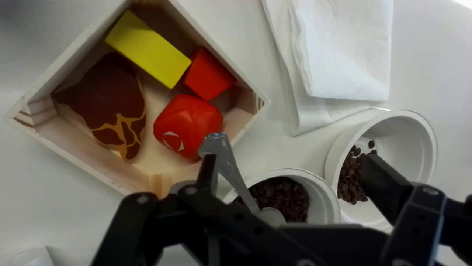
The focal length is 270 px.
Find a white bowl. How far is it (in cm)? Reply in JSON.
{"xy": [399, 129], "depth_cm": 33.1}
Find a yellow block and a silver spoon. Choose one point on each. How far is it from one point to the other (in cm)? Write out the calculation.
Yellow block: at (131, 38), depth ~ 20.6 cm
Silver spoon: at (215, 145), depth ~ 18.8 cm
Offset in the image plane ~ 10.4 cm
Depth offset = 20.6 - 18.8 = 1.8 cm
Total distance = sqrt(offset in the image plane**2 + depth offset**2) = sqrt(10.4**2 + 1.8**2) = 10.6 cm
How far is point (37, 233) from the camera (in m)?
0.25
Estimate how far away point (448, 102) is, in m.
0.39
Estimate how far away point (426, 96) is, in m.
0.37
